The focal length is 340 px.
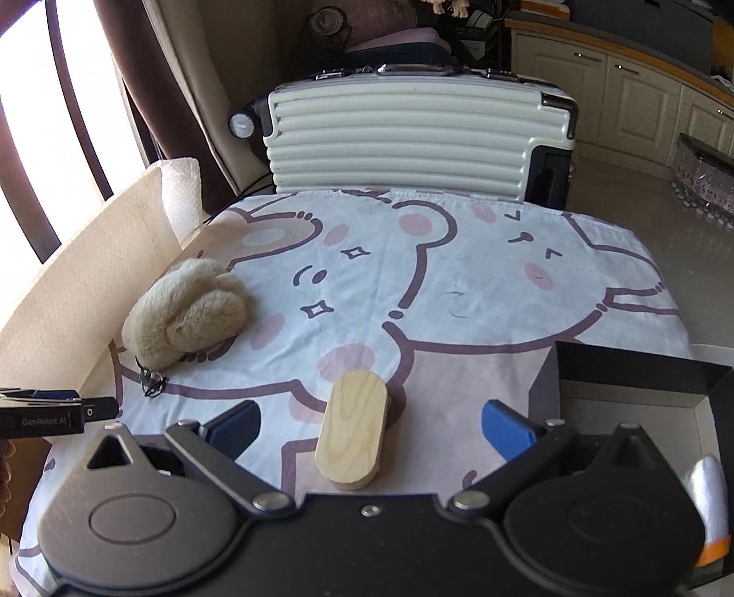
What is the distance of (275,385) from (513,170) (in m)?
0.43

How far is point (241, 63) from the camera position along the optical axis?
471 millimetres

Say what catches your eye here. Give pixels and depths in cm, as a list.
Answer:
- black open box [642, 381]: 21.8 cm
- white ribbed suitcase [413, 133]: 44.0 cm
- floor [652, 202]: 84.1 cm
- pale wooden oval block [353, 429]: 23.8 cm

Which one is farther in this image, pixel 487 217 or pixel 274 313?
pixel 487 217

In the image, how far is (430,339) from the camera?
1.035ft

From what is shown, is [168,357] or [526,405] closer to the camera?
[526,405]

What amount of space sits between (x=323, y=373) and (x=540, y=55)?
1.28m

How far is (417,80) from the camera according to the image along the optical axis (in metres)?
0.39

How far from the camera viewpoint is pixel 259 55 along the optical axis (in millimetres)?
533

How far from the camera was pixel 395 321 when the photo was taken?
336 millimetres

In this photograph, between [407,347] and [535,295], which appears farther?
[535,295]

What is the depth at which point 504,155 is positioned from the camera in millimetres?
428

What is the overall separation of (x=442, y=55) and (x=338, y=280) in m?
0.51

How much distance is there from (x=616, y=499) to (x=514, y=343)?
27.0 cm

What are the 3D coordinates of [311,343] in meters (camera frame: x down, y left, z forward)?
(0.025, 0.061, 0.326)

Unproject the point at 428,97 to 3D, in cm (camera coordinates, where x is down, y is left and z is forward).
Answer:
(-30.3, -7.4, 39.4)

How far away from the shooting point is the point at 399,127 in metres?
0.44

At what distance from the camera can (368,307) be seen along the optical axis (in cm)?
35.2
